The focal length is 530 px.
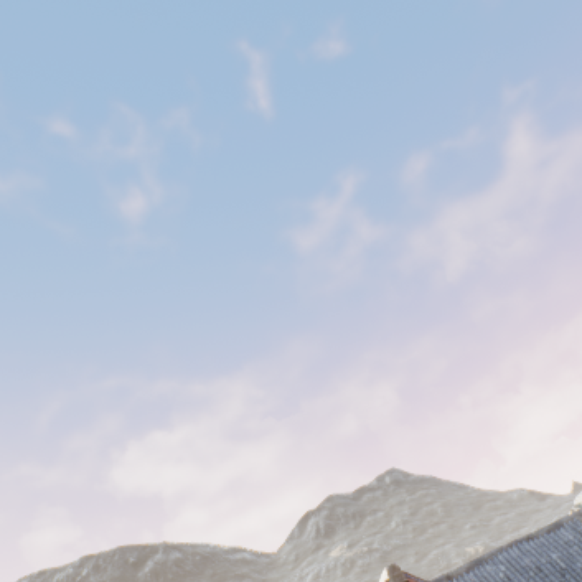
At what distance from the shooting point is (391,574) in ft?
25.5

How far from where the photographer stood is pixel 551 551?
46.3ft

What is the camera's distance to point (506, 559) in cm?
1430

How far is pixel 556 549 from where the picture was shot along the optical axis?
14126 mm
